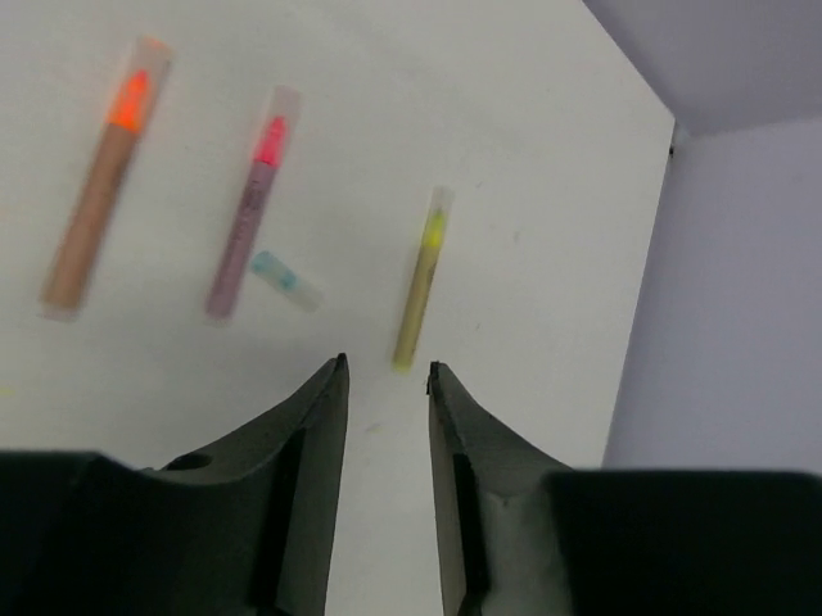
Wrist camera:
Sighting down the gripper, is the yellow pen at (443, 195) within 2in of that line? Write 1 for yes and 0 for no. 0
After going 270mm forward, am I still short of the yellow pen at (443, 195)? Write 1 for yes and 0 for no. 0
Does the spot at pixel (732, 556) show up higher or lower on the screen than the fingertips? lower
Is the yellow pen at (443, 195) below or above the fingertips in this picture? above
